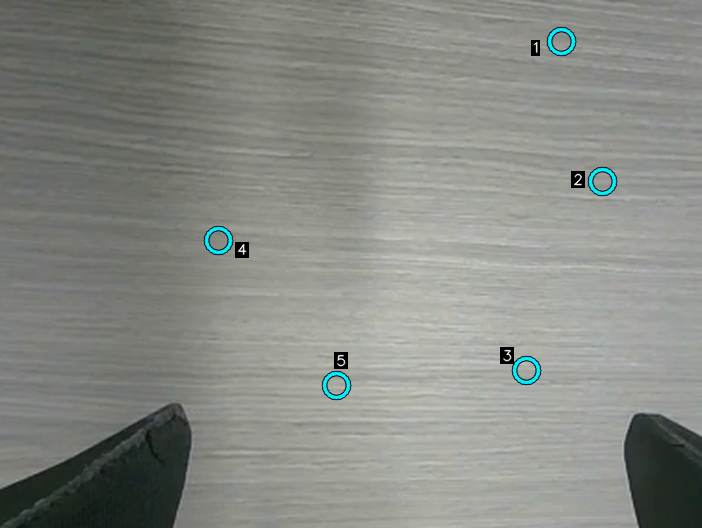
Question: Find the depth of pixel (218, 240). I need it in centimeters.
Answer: 34.9

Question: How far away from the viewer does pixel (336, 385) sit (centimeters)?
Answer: 36.6

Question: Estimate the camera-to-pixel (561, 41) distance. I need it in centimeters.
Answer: 34.1

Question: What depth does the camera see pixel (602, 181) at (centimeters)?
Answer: 35.5

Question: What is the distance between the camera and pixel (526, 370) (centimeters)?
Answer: 37.2

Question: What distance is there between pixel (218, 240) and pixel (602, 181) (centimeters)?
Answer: 18.8

